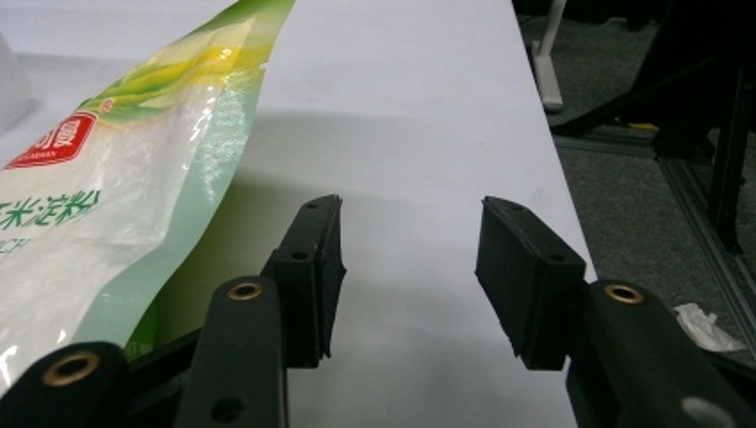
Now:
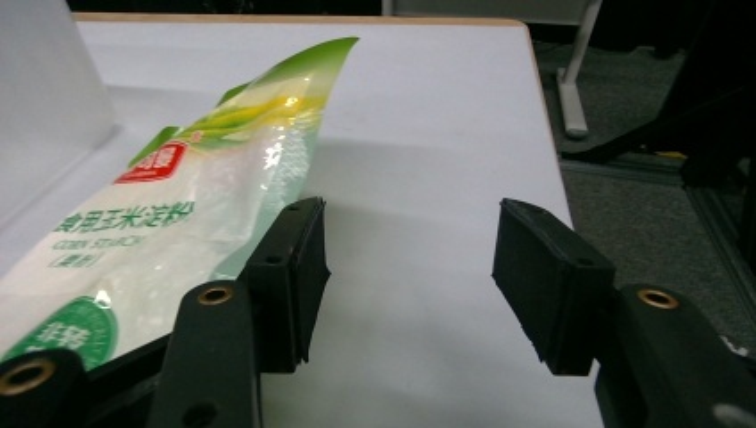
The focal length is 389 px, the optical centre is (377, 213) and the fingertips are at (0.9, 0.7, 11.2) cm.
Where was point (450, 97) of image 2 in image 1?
[427, 61]
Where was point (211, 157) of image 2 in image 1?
[125, 131]
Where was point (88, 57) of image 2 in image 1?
out of view
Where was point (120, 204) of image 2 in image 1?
[8, 195]
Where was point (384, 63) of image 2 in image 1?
[351, 24]
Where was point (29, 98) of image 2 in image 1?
out of view
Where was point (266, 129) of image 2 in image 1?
[192, 90]
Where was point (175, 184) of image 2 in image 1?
[79, 168]
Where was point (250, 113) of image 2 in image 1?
[173, 71]
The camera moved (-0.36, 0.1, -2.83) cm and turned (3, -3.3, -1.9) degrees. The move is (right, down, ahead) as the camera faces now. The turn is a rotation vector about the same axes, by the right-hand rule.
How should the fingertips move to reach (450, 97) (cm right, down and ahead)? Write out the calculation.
Same point in image 1: (427, 61)
Lens distortion: small
Without the rotation = (427, 61) rotated by (-3, 3.3, 1.9) degrees = (453, 85)
Parallax in y = 85 - 97 = -12 px
Pixels from centre = 85 - 213 = -128 px
Depth = (focal length × move down - pixels from centre × move ahead) / parallax = (389 × 0.1 - (-128) × (-2.83)) / (-12) = (38.9 - 362.24) / (-12) = -323.34 / (-12) = 26.9 cm
Right of the camera = (x - centre x) × depth / focal length = (450 - 377) × 26.9 / 389 = 5.0 cm
Down from the camera = (y - centre y) × depth / focal length = (97 - 213) × 26.9 / 389 = -8.0 cm
From the fingertips = (right, down, depth) - fingertips = (5.0, -8.0, 26.9) - (0.9, 0.7, 11.2) = (4.1, -8.7, 15.7) cm
Between the fingers? no
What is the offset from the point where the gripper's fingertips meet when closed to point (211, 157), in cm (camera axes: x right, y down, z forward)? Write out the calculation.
Same point in image 1: (125, 131)
Lens distortion: small
Without the rotation = (125, 131) rotated by (-3, 3.3, 1.9) degrees = (160, 147)
Parallax in x = 160 - 211 = -51 px
Pixels from centre = 160 - 377 = -217 px
Depth = (focal length × move right - pixels from centre × move ahead) / parallax = (389 × (-0.36) - (-217) × (-2.83)) / (-51) = (-140.04 - 614.11) / (-51) = -754.15 / (-51) = 14.8 cm
Right of the camera = (x - centre x) × depth / focal length = (211 - 377) × 14.8 / 389 = -6.3 cm
Down from the camera = (y - centre y) × depth / focal length = (157 - 213) × 14.8 / 389 = -2.1 cm
From the fingertips = (right, down, depth) - fingertips = (-6.3, -2.1, 14.8) - (0.9, 0.7, 11.2) = (-7.2, -2.8, 3.6) cm
Between the fingers? no
